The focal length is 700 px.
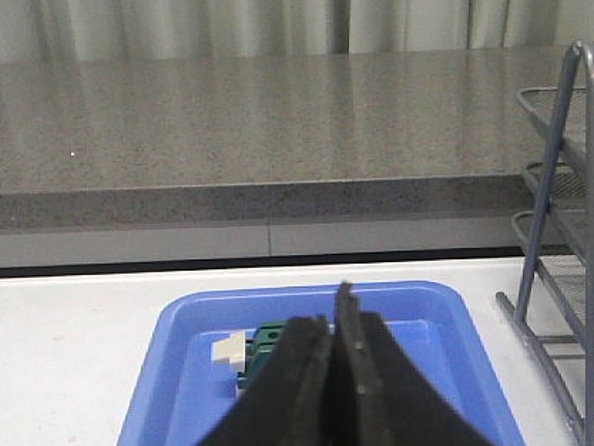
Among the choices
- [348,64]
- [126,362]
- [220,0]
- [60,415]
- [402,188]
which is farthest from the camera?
[220,0]

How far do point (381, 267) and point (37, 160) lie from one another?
15.83 inches

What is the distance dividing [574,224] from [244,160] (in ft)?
1.271

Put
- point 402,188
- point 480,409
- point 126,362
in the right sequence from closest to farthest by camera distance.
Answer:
point 480,409, point 126,362, point 402,188

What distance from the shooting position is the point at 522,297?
23.02 inches

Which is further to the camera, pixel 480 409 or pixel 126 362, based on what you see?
pixel 126 362

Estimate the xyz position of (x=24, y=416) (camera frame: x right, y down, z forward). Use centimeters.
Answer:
(-20.6, 14.7, 55.1)

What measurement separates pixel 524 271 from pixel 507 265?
144mm

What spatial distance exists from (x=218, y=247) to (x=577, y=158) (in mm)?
401

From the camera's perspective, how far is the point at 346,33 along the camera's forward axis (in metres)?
1.309

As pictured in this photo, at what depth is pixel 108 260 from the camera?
0.753m

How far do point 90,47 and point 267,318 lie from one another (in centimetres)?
88.4

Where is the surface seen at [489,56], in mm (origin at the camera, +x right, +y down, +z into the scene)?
(343, -297, 1223)

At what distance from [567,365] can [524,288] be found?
68 mm

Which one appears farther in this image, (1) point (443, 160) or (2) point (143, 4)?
(2) point (143, 4)

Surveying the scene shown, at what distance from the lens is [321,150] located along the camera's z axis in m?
0.794

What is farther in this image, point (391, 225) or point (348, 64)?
point (348, 64)

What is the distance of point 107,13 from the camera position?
4.330ft

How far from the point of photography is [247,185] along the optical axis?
27.84 inches

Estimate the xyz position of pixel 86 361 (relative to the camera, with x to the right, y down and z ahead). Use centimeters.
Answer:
(-17.9, 11.7, 61.1)

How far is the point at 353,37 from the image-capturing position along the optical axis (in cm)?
128.9

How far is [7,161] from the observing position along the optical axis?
2.643 feet

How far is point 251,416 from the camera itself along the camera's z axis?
0.085 m
